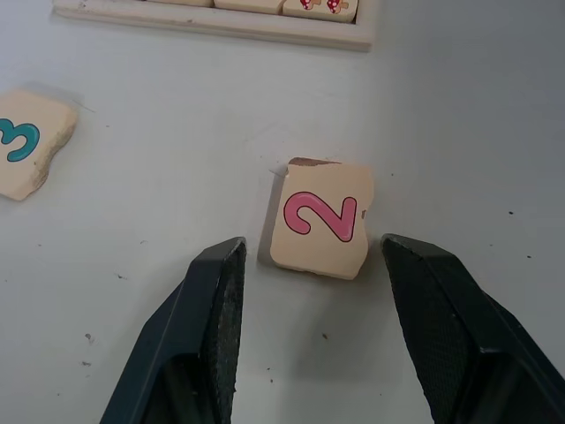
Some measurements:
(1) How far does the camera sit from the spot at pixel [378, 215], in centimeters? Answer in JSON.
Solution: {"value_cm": 10.6}
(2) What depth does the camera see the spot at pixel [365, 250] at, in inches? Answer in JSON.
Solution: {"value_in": 3.9}
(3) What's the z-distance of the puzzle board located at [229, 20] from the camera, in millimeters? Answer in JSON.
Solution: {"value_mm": 127}
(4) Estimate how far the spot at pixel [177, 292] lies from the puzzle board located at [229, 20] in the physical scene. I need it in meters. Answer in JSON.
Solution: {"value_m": 0.104}
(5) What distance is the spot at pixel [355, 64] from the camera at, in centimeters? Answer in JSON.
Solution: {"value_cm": 12.4}
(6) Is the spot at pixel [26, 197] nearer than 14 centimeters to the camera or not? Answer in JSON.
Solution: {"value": true}
